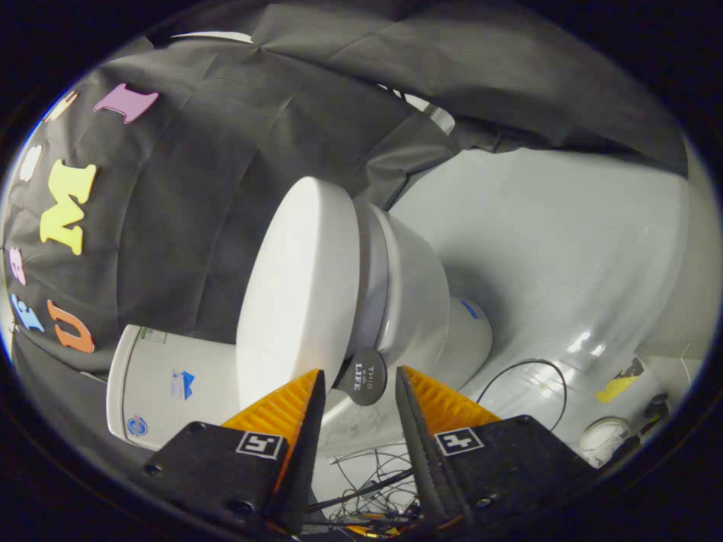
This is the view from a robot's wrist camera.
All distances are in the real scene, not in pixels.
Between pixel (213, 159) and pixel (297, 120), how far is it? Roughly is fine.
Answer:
approx 0.31 metres
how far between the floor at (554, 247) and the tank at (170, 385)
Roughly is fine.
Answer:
Best guess: 0.81 metres.
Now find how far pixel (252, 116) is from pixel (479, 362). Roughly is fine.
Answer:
I'd say 0.97 metres.
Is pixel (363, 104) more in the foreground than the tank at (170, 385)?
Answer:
No.
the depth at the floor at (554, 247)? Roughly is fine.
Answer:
Roughly 0.37 metres from the viewpoint.
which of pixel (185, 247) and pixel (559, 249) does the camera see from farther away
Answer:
My answer is pixel (185, 247).
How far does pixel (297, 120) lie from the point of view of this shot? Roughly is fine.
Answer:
The depth is 0.61 metres.
